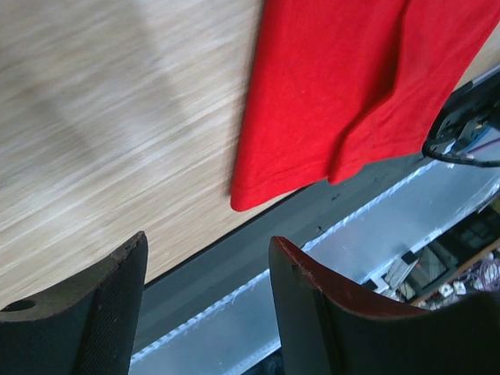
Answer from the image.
- Is the red cloth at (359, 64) positioned to the left or right of the gripper in this frame?
- right
- How far does the TCP still need to travel forward to reach the level of the red cloth in millimetres?
- 113 mm
